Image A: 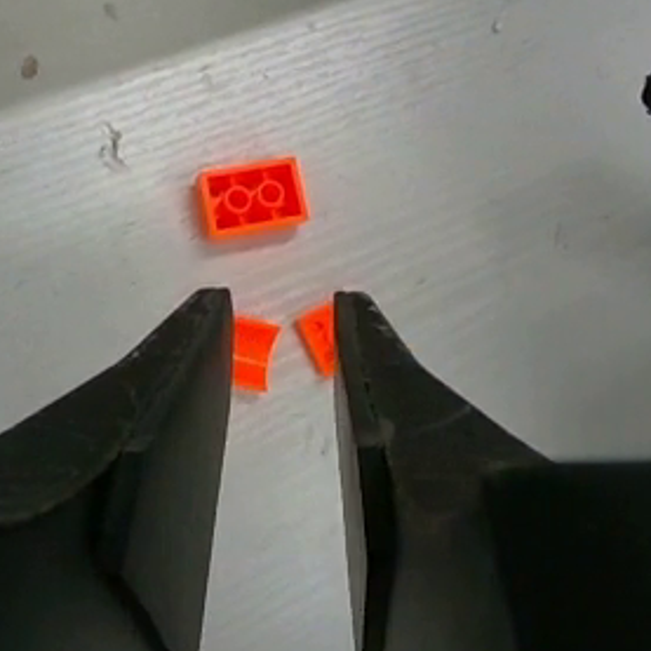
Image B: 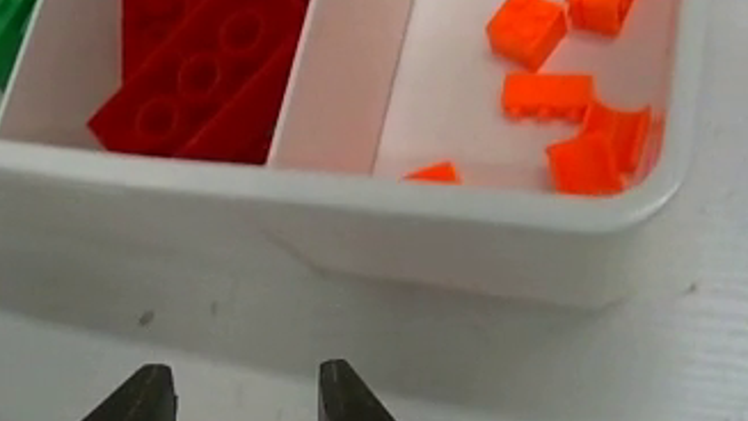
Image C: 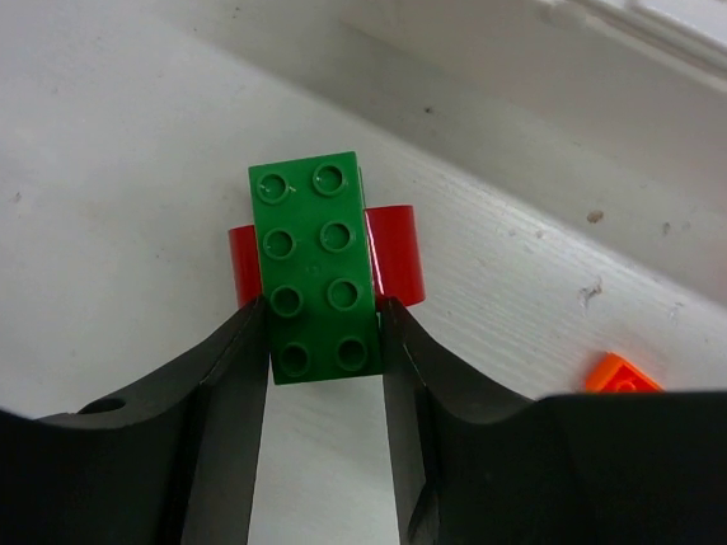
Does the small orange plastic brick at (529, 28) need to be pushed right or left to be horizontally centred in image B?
left

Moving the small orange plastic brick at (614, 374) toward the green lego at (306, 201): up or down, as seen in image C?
up

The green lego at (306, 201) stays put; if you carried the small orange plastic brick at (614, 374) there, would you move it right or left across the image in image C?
left

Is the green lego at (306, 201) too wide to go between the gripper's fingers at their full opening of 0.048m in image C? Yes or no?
no

